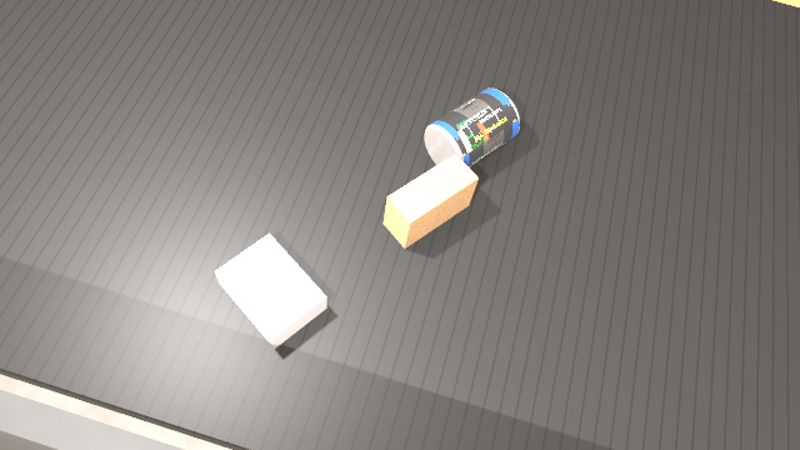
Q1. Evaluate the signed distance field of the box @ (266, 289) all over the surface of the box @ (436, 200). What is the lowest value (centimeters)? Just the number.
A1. 12

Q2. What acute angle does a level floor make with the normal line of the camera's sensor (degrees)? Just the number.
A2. 61

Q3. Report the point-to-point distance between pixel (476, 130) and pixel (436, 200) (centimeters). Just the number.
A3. 12

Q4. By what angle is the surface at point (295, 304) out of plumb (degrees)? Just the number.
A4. 90

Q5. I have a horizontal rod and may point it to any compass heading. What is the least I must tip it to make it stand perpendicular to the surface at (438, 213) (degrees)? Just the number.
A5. 1

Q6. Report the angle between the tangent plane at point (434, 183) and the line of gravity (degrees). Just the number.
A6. 90

